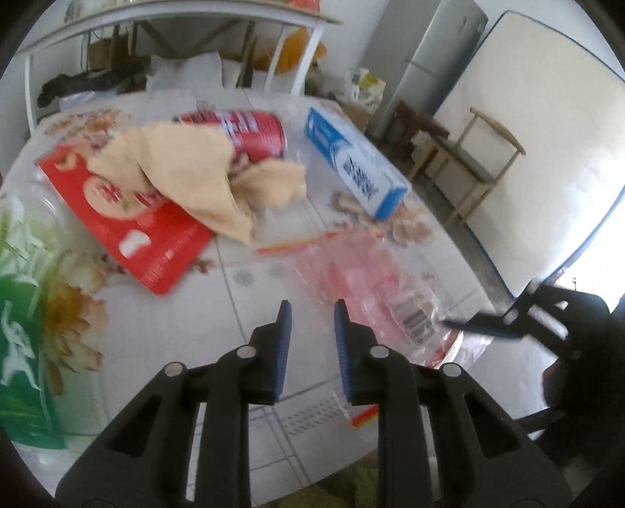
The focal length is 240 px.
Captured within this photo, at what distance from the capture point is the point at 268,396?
0.064 m

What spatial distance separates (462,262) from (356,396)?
268 mm

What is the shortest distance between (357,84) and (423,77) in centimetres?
54.4

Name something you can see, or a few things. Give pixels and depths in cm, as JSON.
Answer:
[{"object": "white tiled table", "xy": [156, 332], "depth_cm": 11.5}]

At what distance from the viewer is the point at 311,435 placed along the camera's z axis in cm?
10.7

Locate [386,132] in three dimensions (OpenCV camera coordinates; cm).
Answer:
(53.2, -84.8, 155.4)

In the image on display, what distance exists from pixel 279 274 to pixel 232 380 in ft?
0.366

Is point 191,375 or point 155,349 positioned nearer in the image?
point 191,375

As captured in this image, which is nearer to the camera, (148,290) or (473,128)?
(148,290)

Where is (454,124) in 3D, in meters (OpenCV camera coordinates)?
(1.041, -0.918, 1.382)

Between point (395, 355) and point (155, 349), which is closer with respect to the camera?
point (395, 355)

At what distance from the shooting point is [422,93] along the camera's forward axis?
144.7 cm

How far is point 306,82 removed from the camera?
54.84 inches

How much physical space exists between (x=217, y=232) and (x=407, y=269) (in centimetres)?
17.5

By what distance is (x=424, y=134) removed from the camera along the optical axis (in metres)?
1.260

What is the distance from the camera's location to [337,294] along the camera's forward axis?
17.5 centimetres

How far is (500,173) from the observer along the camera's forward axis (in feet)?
3.411

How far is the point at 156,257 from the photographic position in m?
0.125
